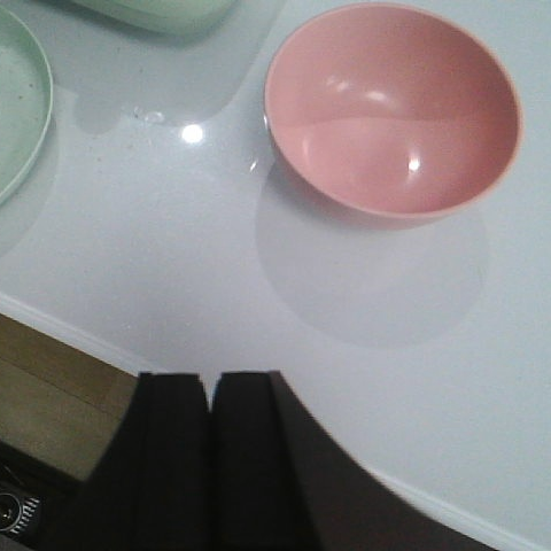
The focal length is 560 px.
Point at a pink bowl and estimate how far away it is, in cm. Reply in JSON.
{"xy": [393, 109], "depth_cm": 35.2}
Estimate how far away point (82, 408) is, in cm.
104.6
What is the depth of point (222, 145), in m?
0.36
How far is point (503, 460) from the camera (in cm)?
29.2
